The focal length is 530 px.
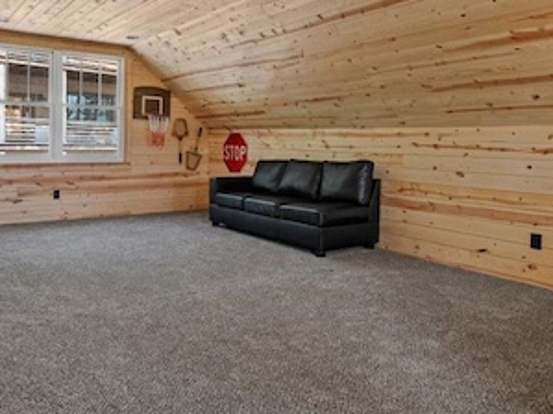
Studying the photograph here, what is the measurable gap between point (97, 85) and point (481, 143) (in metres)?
4.75

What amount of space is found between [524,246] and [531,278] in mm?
246

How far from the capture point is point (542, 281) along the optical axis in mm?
4454

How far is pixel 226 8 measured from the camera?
4.23 meters

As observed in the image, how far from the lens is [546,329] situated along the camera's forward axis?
134 inches

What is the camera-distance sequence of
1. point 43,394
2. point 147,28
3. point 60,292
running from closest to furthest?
point 43,394 → point 60,292 → point 147,28

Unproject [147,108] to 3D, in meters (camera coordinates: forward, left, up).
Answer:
(7.16, 1.85, 1.40)

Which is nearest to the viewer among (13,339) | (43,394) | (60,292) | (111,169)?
(43,394)

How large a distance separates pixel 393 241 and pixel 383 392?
3.18 metres

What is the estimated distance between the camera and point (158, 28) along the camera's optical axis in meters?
5.23

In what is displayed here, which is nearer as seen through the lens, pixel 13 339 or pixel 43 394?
pixel 43 394

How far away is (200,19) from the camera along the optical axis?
15.3 ft

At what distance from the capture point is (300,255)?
503 cm

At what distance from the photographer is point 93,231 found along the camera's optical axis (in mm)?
5833

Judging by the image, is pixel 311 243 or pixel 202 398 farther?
pixel 311 243

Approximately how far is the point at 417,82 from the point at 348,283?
174cm

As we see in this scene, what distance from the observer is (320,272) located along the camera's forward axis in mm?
4461

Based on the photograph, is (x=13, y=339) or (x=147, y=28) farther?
(x=147, y=28)

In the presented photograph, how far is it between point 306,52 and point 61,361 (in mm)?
3260

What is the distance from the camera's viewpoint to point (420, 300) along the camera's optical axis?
3844 mm

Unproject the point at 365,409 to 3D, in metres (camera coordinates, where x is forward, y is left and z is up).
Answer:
(2.27, -0.34, -0.80)

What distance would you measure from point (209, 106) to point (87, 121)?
1.67 meters

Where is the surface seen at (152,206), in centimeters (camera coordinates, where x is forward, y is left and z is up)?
(743, 180, 3)
